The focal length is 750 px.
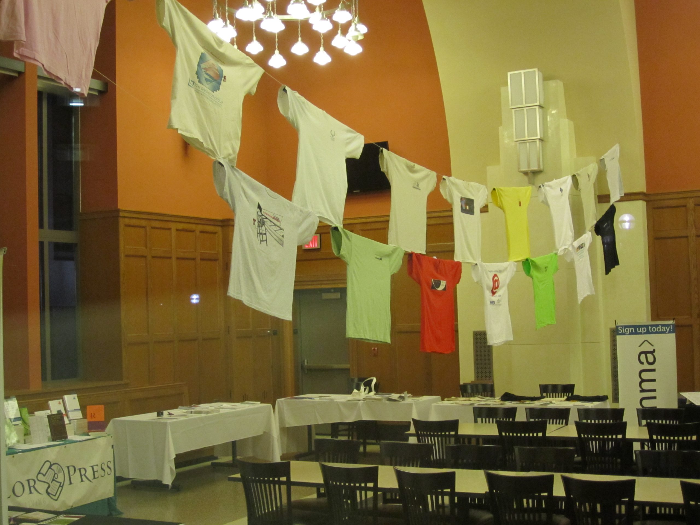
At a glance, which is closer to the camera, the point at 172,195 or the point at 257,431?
the point at 257,431

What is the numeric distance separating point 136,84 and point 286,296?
246 inches

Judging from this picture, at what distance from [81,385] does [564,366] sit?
5.99 metres

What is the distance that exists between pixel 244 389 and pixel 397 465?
621 cm

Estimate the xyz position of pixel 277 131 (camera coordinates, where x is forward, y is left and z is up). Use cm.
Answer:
(1248, 120, 218)

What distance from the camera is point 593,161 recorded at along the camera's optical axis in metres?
10.0

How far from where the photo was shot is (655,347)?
8.04m

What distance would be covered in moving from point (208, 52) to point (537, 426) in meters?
3.88

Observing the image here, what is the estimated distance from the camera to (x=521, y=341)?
9.88 meters

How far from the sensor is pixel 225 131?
4645 mm

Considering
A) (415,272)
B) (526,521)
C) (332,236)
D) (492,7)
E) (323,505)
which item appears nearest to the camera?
(526,521)

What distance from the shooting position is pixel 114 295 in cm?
984

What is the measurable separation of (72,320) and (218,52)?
21.2ft

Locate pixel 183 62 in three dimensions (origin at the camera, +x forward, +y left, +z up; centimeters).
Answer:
(434, 96, 116)

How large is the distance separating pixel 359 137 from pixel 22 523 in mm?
4113

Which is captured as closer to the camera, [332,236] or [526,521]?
[526,521]

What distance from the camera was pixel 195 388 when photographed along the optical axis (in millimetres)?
10781

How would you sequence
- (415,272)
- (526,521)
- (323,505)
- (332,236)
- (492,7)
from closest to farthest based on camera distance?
(526,521), (323,505), (332,236), (415,272), (492,7)

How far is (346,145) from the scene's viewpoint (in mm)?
6199

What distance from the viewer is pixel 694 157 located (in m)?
9.89

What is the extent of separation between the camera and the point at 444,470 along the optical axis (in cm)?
439

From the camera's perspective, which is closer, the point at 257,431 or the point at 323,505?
the point at 323,505

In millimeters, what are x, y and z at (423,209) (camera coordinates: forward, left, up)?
(7535, -741, 532)
